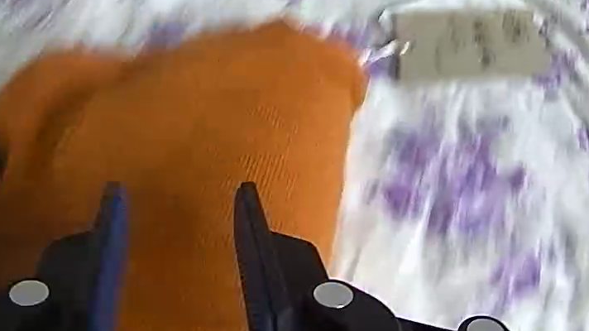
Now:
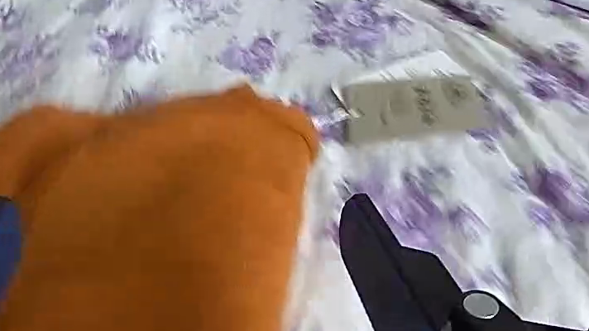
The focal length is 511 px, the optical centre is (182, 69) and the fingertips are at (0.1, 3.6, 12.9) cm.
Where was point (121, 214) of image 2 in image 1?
[148, 169]
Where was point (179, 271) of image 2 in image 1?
[211, 236]
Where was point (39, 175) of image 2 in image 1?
[57, 120]
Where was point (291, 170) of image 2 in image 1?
[335, 117]
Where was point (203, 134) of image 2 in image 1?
[238, 75]
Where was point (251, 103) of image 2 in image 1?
[291, 38]
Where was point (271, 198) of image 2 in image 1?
[314, 152]
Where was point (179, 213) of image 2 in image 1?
[212, 168]
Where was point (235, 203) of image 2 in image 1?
[281, 159]
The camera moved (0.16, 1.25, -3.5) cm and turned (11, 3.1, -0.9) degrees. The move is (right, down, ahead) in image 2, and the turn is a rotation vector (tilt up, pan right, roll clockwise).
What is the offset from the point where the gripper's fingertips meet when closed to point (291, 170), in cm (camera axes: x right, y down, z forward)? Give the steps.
In image 1: (335, 117)
Lens distortion: small
With the camera's turn undone = (335, 117) rotated by (-11, -3.1, 0.9) degrees = (309, 220)
Disparity in y = 220 - 170 = 50 px
Pixels from centre = 220 - 69 = 151 px
Depth = (focal length * move down - pixels from centre * move ahead) / disparity = (511 * 1.25 - 151 * (-3.5)) / 50 = (638.75 - (-528.5)) / 50 = 1167.25 / 50 = 23.3 cm
Right of the camera = (x - centre x) * depth / focal length = (291 - 182) * 23.3 / 511 = 5.0 cm
Down from the camera = (y - centre y) * depth / focal length = (170 - 69) * 23.3 / 511 = 4.6 cm
Offset = (right, down, depth) - fingertips = (5.0, 4.6, 23.3) - (0.1, 3.6, 12.9) = (4.9, 1.0, 10.4) cm
If I closed now, would that point be between the fingertips? no
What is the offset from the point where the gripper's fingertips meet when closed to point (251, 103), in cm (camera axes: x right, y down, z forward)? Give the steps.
In image 1: (291, 38)
Lens distortion: small
With the camera's turn undone = (291, 38) rotated by (-11, -3.1, 0.9) degrees = (263, 138)
Disparity in y = 138 - 103 = 35 px
Pixels from centre = 138 - 69 = 69 px
Depth = (focal length * move down - pixels from centre * move ahead) / disparity = (511 * 1.25 - 69 * (-3.5)) / 35 = (638.75 - (-241.5)) / 35 = 880.25 / 35 = 25.1 cm
Right of the camera = (x - centre x) * depth / focal length = (251 - 182) * 25.1 / 511 = 3.4 cm
Down from the camera = (y - centre y) * depth / focal length = (103 - 69) * 25.1 / 511 = 1.7 cm
Offset = (right, down, depth) - fingertips = (3.4, 1.7, 25.1) - (0.1, 3.6, 12.9) = (3.3, -1.9, 12.2) cm
If I closed now, would that point be between the fingertips? no
